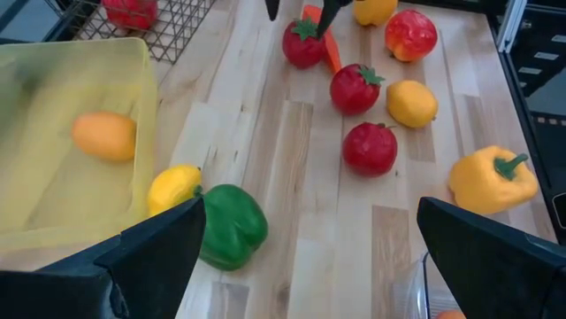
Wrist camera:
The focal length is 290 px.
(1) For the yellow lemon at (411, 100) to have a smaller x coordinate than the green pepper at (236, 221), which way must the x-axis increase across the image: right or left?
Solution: Left
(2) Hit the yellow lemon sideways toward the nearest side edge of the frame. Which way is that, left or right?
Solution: Right
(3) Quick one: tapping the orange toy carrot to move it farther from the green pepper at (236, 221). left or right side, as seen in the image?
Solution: Left
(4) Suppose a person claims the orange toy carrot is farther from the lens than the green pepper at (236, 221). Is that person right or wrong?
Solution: Right
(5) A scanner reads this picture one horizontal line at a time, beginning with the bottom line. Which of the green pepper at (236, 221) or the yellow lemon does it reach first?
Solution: The green pepper
